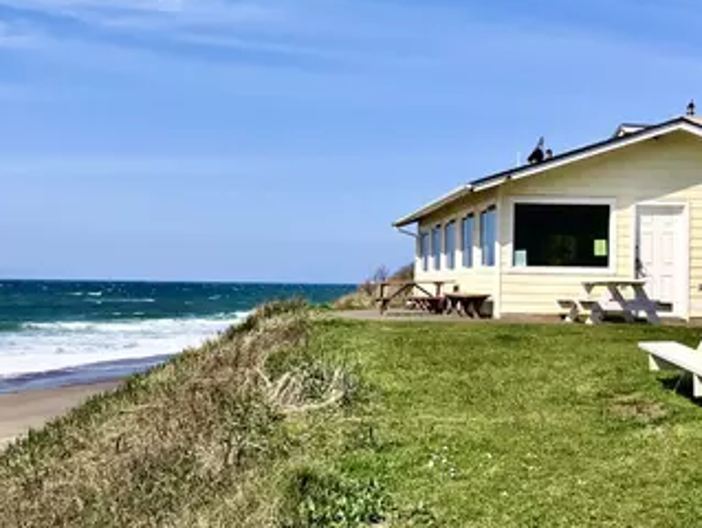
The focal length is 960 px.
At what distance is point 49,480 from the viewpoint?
9.03 metres

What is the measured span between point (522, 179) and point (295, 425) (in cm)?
1058

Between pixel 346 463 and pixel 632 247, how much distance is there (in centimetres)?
1230

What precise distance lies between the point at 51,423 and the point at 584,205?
10202 millimetres

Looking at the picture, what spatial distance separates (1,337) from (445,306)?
28368mm

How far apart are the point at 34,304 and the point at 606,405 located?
252 ft

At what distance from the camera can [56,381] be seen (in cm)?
2539

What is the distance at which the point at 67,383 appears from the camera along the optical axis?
2456 cm

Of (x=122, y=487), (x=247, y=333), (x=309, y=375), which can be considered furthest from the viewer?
(x=247, y=333)

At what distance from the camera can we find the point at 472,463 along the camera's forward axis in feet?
22.2

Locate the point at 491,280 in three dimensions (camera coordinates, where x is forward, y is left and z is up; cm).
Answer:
(1839, -273, -32)

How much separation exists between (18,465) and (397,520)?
20.7 ft

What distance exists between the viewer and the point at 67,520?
7380mm

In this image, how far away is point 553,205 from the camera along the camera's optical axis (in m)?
18.0

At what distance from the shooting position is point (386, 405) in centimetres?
885

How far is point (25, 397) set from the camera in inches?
850

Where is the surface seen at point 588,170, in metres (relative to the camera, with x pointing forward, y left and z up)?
(17.91, -4.49, 1.76)

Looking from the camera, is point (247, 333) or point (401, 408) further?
point (247, 333)

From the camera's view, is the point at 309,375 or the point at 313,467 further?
the point at 309,375

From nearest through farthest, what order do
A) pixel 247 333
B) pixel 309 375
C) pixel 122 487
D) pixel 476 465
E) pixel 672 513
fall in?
pixel 672 513 → pixel 476 465 → pixel 122 487 → pixel 309 375 → pixel 247 333

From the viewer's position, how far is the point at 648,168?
58.9 ft

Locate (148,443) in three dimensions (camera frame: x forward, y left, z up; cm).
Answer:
(915, 192, -170)

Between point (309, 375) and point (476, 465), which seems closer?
point (476, 465)
